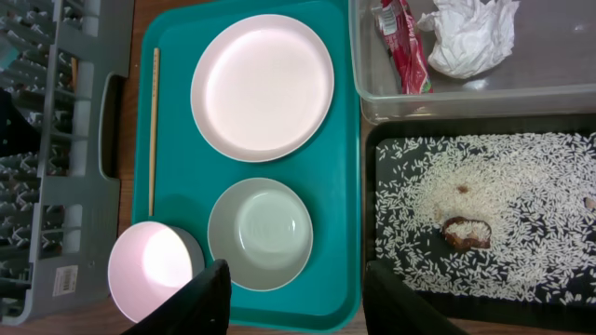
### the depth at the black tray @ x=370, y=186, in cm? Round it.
Approx. 34cm

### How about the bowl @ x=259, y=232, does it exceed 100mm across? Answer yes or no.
Yes

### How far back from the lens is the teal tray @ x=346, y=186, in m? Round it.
Approx. 0.35m

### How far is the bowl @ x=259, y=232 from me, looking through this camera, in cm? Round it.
Approx. 37cm

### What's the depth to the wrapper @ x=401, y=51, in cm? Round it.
Approx. 33cm

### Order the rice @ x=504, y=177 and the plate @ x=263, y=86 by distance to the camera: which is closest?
The rice

